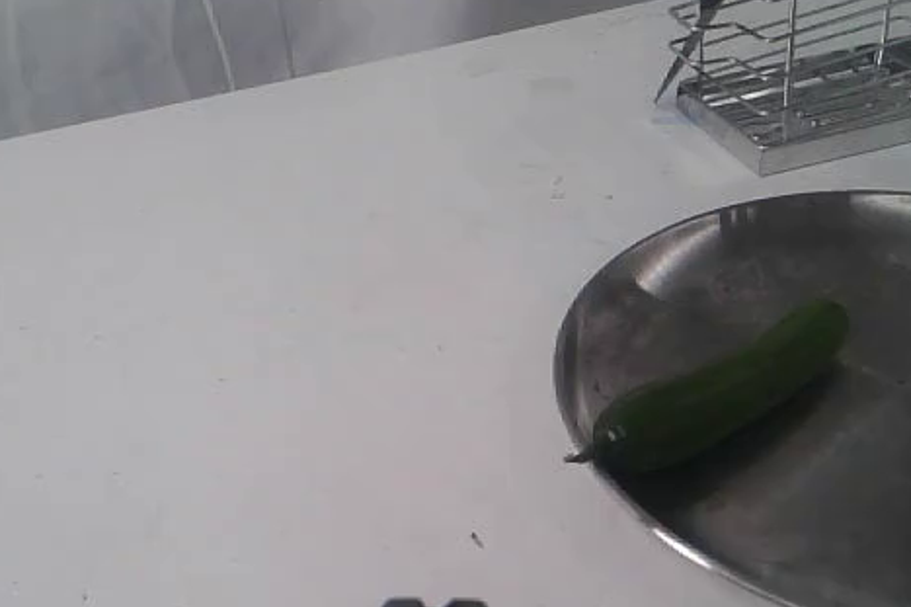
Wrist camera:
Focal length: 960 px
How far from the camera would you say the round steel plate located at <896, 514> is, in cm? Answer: 30.8 cm
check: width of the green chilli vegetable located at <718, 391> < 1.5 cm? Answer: no
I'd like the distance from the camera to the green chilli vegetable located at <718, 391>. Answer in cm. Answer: 32.9 cm
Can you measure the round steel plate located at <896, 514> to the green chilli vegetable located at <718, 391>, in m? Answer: 0.067 m
